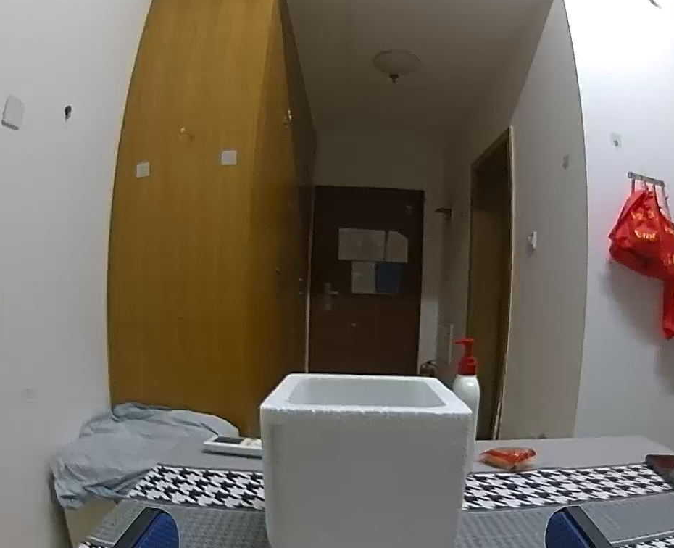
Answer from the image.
- How much more remote from the camera is the point at (430, 354) than the point at (246, 57)?
- Roughly 8.0 feet farther from the camera.
- Find the real distance, not the image one, between the point at (101, 257) and the point at (154, 180).
- Just about 1.2 feet.
- How far apart, point to point, are the point at (430, 354) and the point at (119, 188)?
- Estimated: 10.6 feet.
- How far off is the point at (246, 57) from the point at (573, 175)?
- Close to 4.6 feet.
